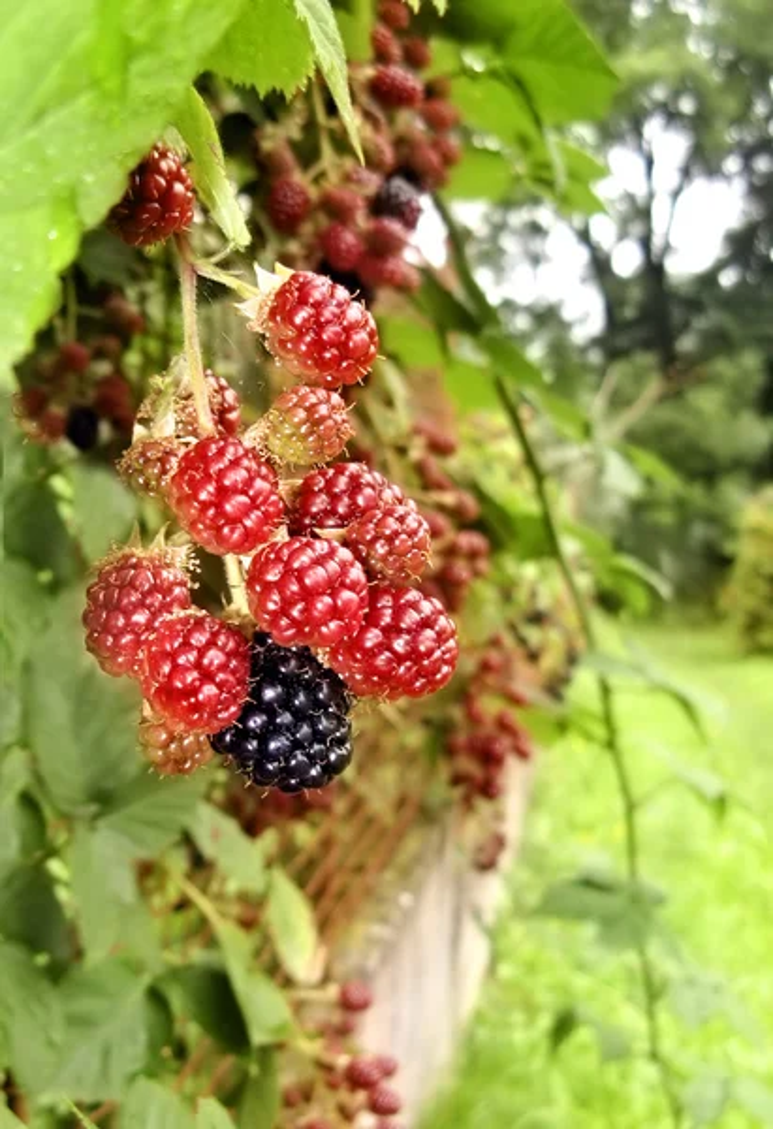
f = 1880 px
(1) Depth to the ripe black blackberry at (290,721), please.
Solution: about 266 millimeters
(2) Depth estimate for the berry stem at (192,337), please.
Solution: about 252 millimeters
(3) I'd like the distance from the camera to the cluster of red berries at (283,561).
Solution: about 254 millimeters
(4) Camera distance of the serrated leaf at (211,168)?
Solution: about 261 millimeters
